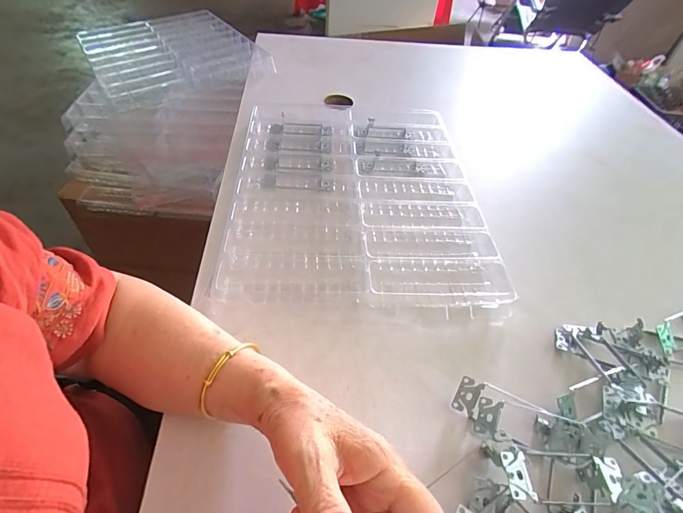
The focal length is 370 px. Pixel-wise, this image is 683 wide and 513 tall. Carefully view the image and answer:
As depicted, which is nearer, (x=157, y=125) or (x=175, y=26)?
(x=157, y=125)

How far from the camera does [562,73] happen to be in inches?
35.39

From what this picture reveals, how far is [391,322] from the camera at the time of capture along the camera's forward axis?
1.347 ft

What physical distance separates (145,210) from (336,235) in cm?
59.5

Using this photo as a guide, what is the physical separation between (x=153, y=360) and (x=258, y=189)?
0.995ft

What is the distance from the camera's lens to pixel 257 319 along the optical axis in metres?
0.405

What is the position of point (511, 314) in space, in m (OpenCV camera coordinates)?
(0.196, 0.067, 0.425)

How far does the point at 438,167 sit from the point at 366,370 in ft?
1.192

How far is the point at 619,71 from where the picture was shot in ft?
6.977

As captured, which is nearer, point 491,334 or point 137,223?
point 491,334

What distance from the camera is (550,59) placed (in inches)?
36.16

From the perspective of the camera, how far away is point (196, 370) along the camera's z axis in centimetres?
29.5

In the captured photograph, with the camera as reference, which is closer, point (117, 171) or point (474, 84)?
point (117, 171)

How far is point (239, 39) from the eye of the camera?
0.878m

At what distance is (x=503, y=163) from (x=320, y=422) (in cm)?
113.0

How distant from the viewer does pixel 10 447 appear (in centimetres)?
17.8

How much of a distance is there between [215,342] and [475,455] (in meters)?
0.249

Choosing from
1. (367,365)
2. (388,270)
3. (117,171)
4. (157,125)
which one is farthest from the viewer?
(117,171)

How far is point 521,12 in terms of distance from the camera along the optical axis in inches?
85.41

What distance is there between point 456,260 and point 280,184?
0.914 ft

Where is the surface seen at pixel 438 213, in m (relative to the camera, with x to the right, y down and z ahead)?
(0.140, -0.062, 0.535)

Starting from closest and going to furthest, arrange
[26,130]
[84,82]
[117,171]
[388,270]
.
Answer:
[388,270] → [117,171] → [26,130] → [84,82]

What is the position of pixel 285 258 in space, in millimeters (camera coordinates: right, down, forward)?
(-71, 3, 466)
